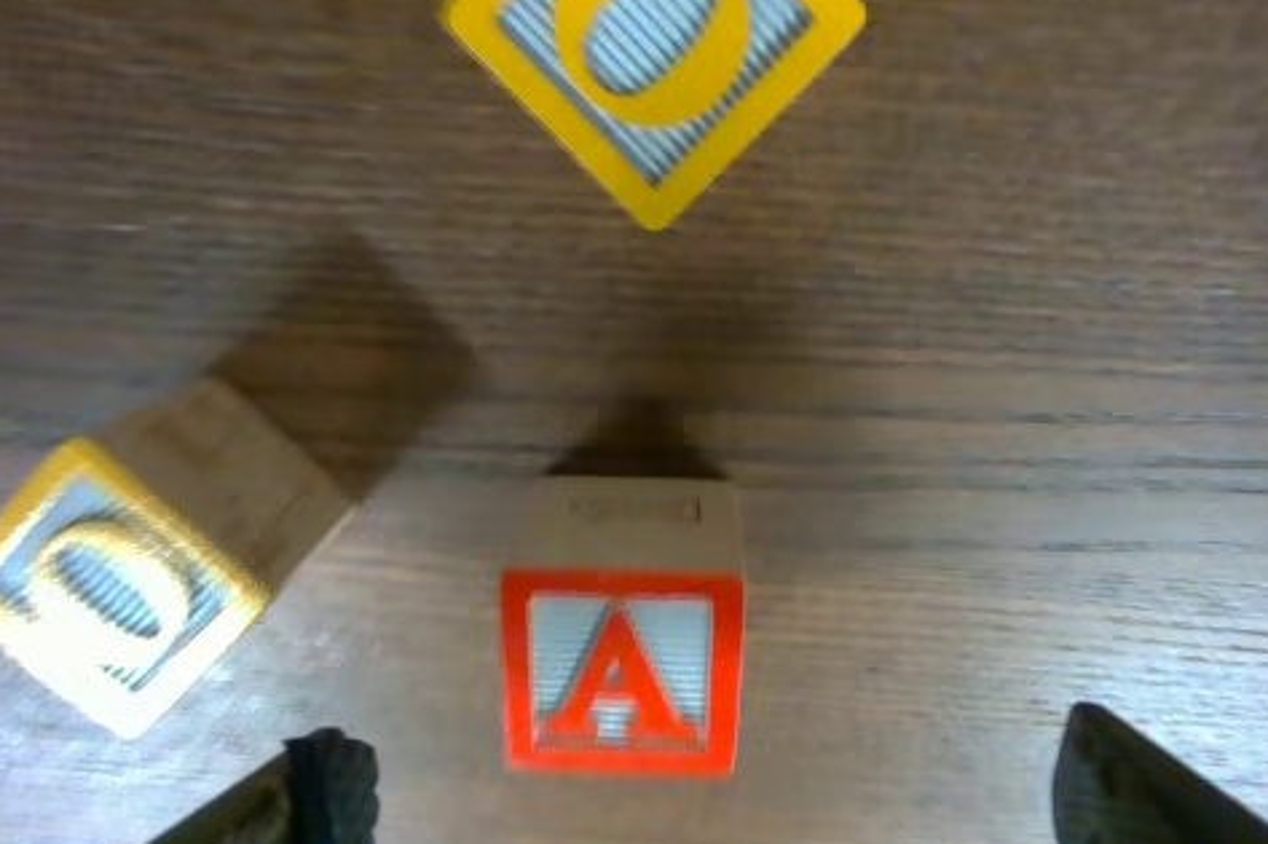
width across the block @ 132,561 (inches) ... 1.2
